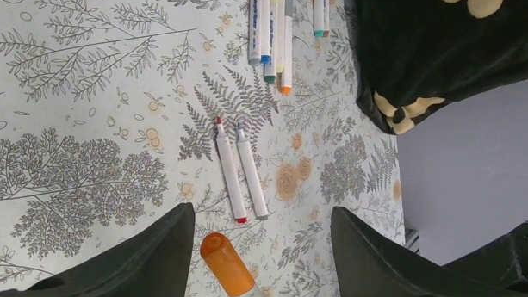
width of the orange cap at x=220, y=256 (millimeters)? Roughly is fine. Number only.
12
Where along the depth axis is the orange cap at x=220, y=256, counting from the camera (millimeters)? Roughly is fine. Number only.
144
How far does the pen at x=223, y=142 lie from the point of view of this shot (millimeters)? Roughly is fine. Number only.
365
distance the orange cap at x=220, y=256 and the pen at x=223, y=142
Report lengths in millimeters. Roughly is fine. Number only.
230
